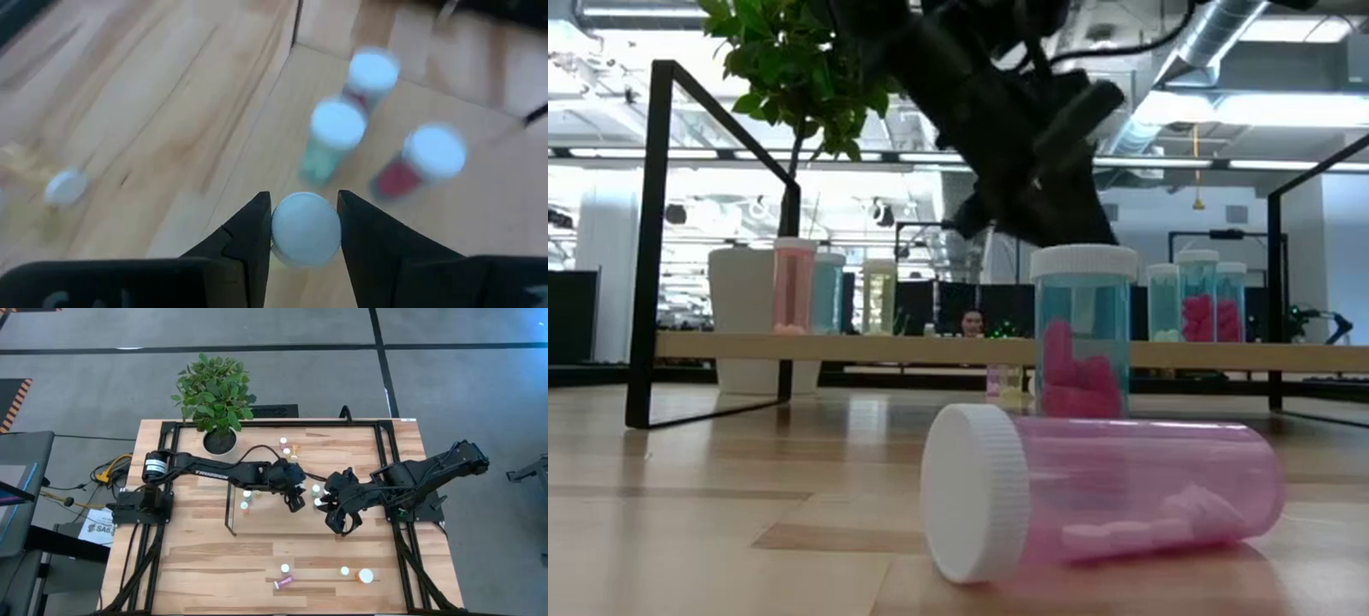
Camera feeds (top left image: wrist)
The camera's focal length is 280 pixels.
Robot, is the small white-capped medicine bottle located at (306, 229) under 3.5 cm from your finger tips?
Yep
